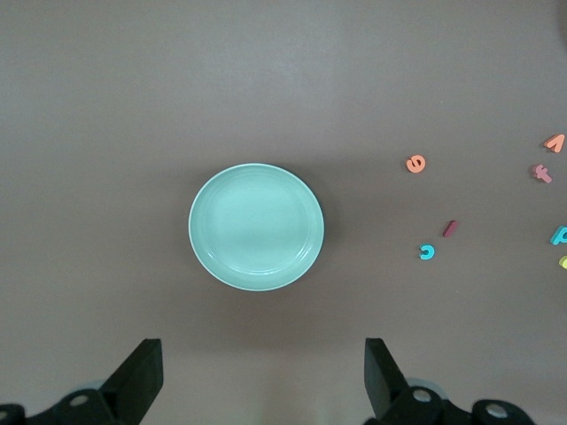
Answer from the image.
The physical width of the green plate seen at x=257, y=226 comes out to 7.8 inches.
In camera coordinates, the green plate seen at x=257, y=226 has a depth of 20.6 inches.
